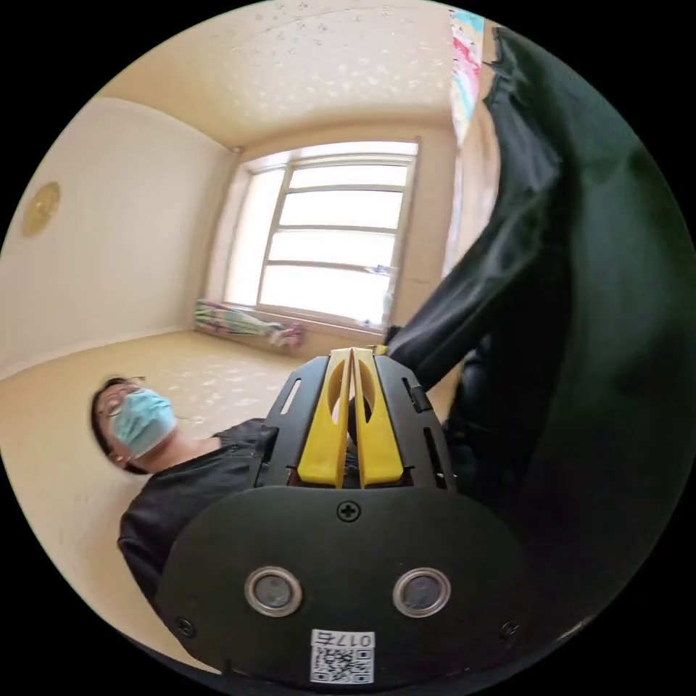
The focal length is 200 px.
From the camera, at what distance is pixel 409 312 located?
1.484m

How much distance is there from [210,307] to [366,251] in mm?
1658

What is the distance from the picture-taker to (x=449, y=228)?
121.8 centimetres

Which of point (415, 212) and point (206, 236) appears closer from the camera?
point (415, 212)

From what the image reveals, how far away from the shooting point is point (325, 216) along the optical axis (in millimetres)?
1684

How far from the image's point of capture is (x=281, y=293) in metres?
1.952

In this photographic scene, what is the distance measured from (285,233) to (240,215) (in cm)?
84.1

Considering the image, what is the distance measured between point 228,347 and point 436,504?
2.008m

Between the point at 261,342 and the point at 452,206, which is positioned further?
the point at 261,342

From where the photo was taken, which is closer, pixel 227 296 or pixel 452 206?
pixel 452 206

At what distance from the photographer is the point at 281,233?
185.1cm

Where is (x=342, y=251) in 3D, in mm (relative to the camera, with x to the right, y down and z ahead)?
(-42, -938, 1697)

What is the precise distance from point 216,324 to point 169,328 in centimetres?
70.0

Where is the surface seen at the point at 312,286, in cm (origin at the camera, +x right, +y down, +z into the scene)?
(-32.5, -65.3, 184.0)

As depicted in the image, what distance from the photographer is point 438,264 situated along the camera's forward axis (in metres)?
1.315

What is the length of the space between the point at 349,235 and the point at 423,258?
721mm

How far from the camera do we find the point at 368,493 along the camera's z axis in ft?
0.160

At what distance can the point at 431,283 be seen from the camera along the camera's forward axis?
1373mm

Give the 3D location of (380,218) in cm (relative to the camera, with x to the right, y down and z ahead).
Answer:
(29.3, -121.3, 154.8)

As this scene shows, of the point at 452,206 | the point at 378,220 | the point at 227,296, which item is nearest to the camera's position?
the point at 452,206

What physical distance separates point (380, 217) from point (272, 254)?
3.810 ft

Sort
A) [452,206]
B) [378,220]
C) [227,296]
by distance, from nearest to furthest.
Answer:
[452,206] < [378,220] < [227,296]

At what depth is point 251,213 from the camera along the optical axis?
6.302ft
